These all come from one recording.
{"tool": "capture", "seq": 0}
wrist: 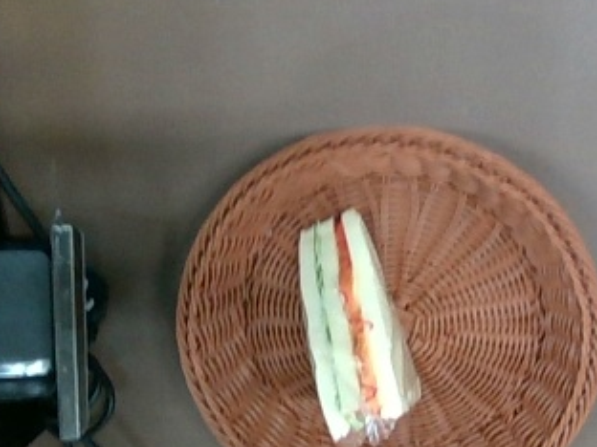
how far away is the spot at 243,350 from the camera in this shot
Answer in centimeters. 56.2 cm
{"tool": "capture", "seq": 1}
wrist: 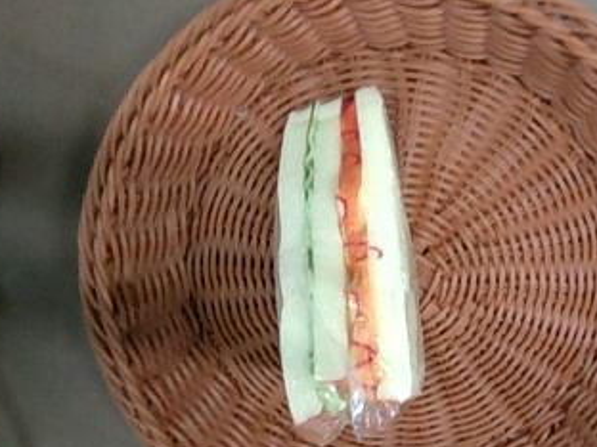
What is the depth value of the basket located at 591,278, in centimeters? 35.4 cm
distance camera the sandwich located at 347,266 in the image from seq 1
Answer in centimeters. 29.3 cm
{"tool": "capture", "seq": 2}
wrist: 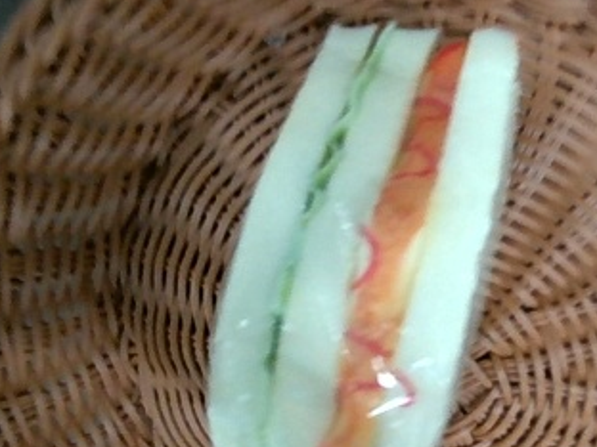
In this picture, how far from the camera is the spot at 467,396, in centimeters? 22.8 cm
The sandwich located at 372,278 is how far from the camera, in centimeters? 14.3 cm
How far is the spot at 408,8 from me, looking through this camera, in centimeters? 20.7 cm
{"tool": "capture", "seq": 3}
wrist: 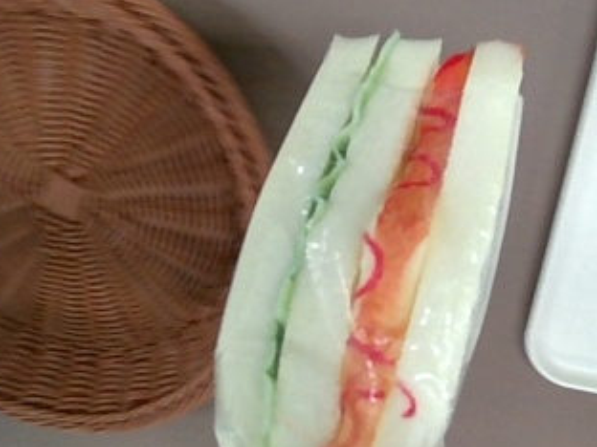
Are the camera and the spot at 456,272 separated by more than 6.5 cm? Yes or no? yes
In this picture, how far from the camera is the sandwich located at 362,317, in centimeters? 13.3 cm
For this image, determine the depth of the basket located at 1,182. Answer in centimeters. 49.5 cm
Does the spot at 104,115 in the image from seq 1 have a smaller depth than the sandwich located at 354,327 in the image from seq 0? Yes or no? yes
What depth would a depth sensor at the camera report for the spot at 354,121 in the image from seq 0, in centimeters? 52.3 cm
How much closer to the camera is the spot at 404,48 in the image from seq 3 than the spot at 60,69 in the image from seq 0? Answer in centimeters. 38.3 cm
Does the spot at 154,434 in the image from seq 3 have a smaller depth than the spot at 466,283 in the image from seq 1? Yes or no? no
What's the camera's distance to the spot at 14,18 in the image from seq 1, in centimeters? 40.1 cm
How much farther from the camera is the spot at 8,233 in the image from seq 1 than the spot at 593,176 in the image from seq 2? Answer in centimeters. 22.5 cm
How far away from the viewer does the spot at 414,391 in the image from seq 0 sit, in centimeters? 49.7 cm
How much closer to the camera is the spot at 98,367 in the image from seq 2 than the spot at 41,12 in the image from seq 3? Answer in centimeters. 18.6 cm
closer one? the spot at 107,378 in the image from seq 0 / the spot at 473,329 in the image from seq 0 the spot at 473,329 in the image from seq 0
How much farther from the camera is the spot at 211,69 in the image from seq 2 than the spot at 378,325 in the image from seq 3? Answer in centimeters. 9.5 cm
